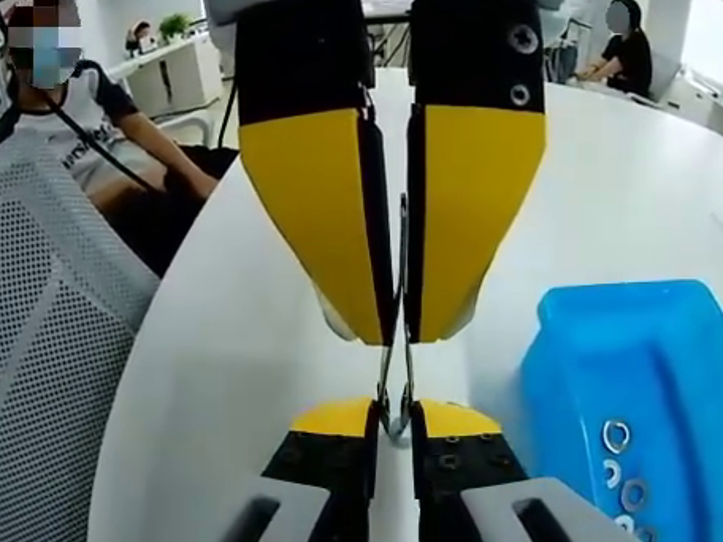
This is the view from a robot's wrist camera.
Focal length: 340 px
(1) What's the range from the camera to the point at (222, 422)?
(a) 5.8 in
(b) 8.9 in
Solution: a
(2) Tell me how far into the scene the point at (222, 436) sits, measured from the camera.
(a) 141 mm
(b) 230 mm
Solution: a
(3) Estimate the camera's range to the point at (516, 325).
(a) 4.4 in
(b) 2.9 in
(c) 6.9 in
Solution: c
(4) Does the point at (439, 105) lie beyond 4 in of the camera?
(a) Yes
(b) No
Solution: b
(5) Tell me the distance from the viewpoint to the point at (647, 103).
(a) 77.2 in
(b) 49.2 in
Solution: b
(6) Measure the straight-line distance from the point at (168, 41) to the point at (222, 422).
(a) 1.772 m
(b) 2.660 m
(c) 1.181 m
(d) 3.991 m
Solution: d
